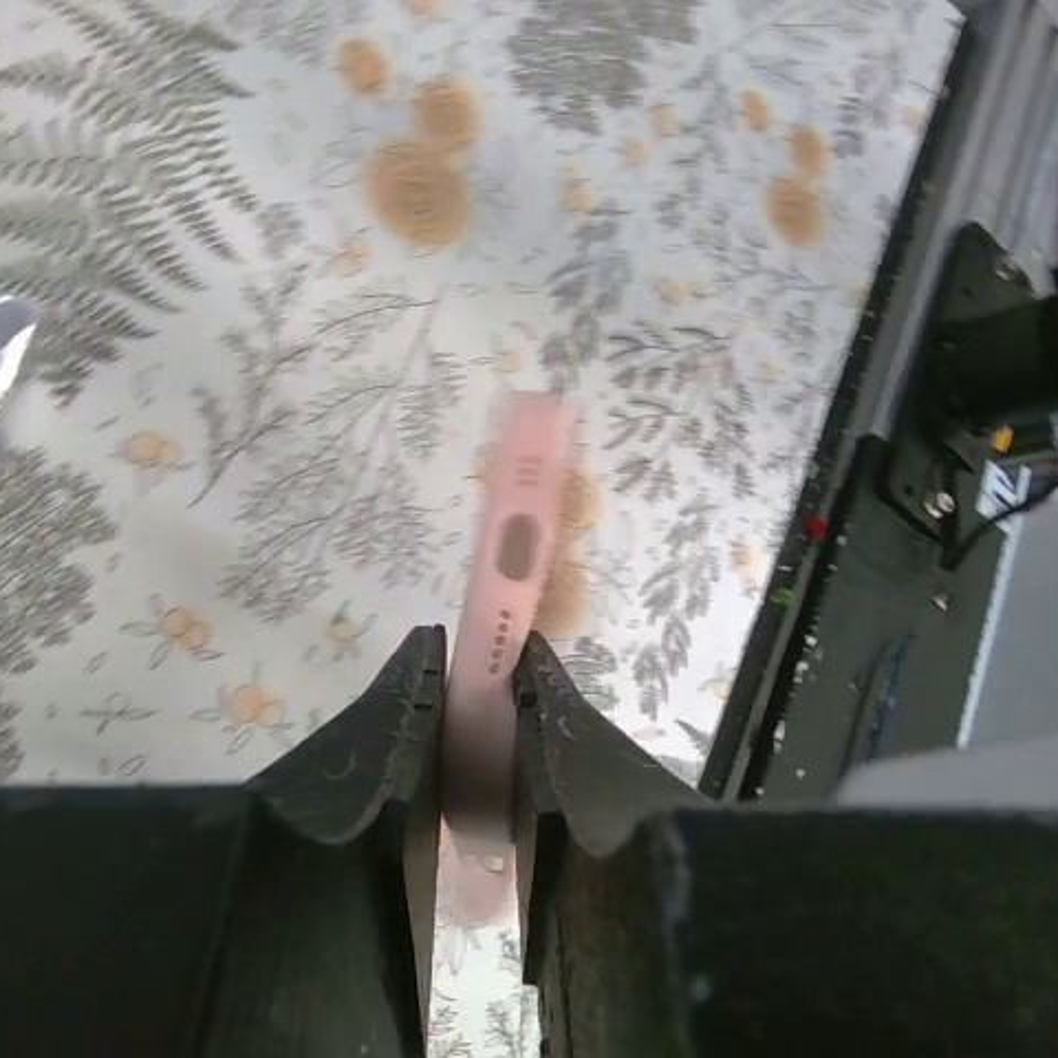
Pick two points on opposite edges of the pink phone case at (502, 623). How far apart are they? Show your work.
Actual size: about 1.0 cm
Edges: (461, 618), (531, 628)
Apparent size = sqrt((531 - 461)^2 + (628 - 618)^2) = 71 px
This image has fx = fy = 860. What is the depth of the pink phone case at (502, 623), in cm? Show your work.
Distance from the camera = focal length * actual size / apparent size = 860 * 1.0 / 71 = 12.1 cm
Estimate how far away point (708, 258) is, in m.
0.424
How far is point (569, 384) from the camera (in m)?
0.376
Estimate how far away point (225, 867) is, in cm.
3.6
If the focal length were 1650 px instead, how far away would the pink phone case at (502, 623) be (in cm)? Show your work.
Distance from the camera = focal length * actual size / apparent size = 1650 * 1.0 / 71 = 23.2 cm
